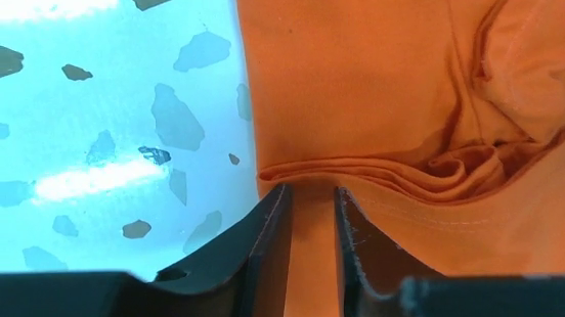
Measured only along the gripper's pointing direction, how far away from the fingertips is the orange cloth at (446,32)?
38 mm more.
Is the closest approach of the TCP's axis to the orange cloth at (446,32) within 34 mm? Return a boolean.
false
